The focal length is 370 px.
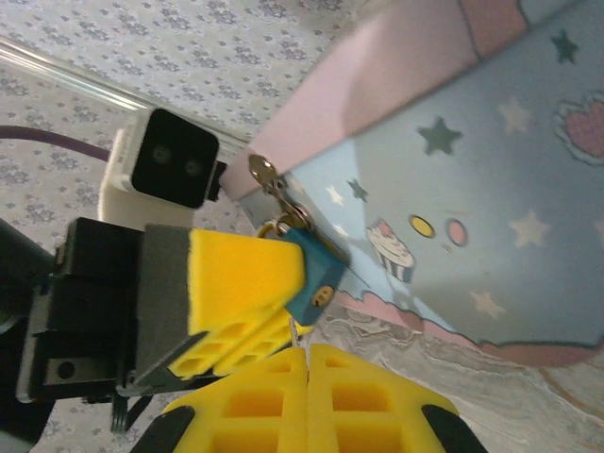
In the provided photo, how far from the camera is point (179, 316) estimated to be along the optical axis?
118mm

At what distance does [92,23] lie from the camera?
25.69 inches

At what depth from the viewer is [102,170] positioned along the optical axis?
2.490ft

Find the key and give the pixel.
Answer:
[293, 330]

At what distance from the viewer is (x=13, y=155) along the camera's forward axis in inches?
27.35

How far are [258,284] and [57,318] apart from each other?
0.078m

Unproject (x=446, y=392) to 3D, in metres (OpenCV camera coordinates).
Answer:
(0.077, 0.089, 0.197)

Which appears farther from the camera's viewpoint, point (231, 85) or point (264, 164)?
point (231, 85)

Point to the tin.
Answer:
(491, 189)

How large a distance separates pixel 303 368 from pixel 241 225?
0.682 m

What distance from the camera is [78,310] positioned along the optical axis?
0.138 m

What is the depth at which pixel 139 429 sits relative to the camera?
0.665 m

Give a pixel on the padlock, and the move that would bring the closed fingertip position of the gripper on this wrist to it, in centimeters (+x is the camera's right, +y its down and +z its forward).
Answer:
(316, 274), offset (0.3, -2.1, 2.3)

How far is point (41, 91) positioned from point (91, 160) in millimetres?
174

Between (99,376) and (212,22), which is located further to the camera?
(212,22)

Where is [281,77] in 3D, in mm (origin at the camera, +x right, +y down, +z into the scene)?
(-41, -285, 703)

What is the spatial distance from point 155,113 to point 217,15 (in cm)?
52.3

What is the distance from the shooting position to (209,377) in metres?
0.154

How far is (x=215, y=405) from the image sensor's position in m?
0.065
